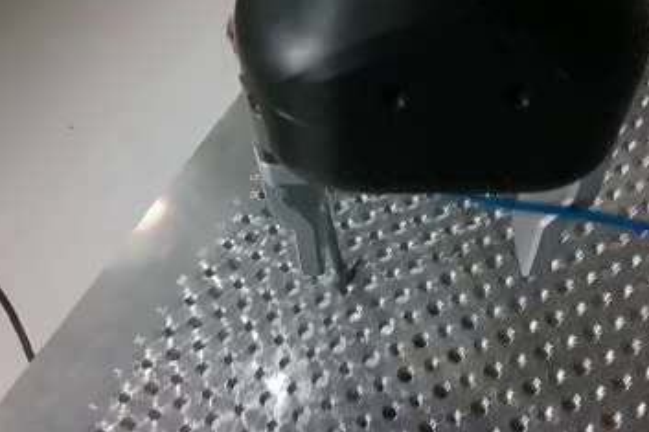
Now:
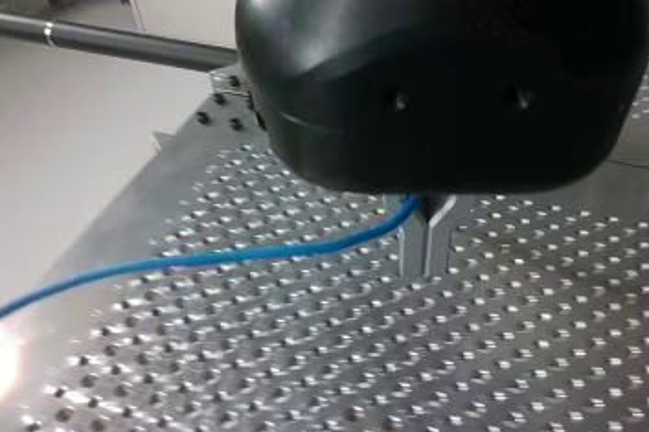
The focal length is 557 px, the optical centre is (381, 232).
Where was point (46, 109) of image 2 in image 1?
out of view
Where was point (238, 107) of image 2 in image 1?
out of view
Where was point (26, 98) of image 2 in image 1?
out of view
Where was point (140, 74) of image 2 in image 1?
out of view
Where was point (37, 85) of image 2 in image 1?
out of view
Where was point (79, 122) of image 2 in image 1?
out of view
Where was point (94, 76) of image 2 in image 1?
out of view
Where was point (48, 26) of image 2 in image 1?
out of view
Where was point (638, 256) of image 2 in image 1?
out of view
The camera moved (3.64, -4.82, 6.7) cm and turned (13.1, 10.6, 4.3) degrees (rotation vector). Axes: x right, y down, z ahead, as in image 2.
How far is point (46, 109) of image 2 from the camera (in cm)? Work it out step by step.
Same point in image 1: out of view, so can't triangulate
Depth by eye ~ 167.6 cm
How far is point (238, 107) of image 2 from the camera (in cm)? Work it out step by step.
Same point in image 1: out of view, so can't triangulate
Depth by eye ~ 48.1 cm
